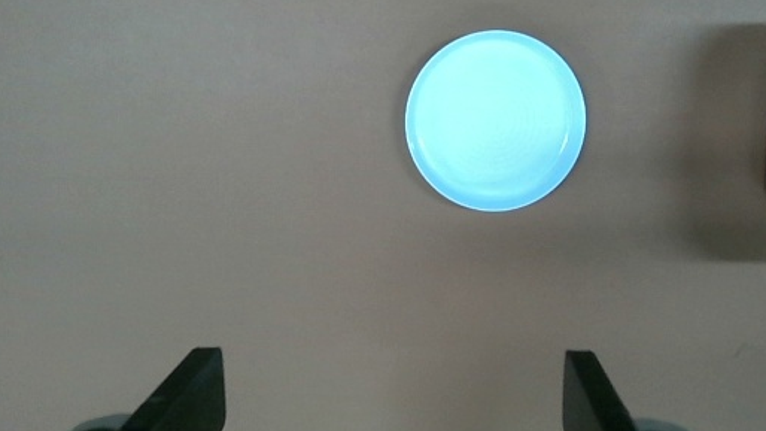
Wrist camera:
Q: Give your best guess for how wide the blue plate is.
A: 0.185 meters.
